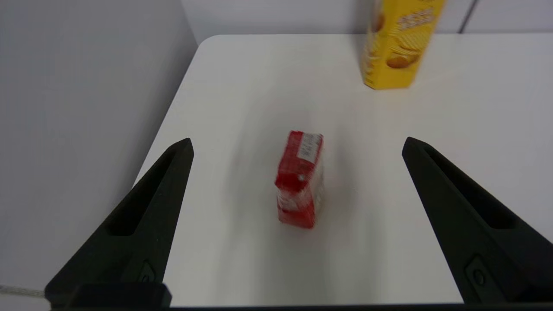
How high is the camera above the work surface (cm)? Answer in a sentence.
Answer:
The camera is at 26 cm.
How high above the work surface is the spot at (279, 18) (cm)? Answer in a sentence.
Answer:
It's 2 cm up.
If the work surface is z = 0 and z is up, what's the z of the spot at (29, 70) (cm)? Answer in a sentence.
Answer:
Its height is 14 cm.
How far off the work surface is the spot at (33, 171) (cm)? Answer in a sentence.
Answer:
Its height is 9 cm.
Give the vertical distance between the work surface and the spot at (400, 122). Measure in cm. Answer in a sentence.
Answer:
Its height is 0 cm.
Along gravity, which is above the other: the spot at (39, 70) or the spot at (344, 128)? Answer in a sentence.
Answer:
The spot at (39, 70) is higher.
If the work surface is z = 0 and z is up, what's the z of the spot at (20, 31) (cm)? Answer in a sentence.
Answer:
It's 15 cm up.
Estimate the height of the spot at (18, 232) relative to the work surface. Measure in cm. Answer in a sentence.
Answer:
Its height is 7 cm.
